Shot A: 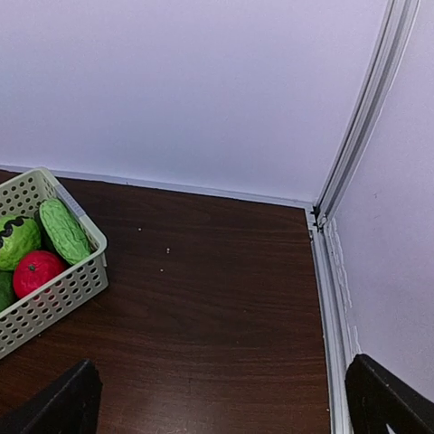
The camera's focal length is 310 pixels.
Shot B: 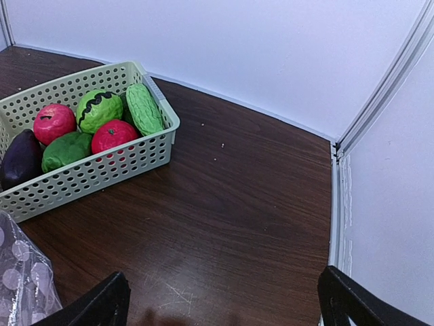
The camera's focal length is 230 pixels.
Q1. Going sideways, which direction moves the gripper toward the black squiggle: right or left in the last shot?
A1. left

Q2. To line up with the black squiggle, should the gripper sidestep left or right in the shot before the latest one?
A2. left

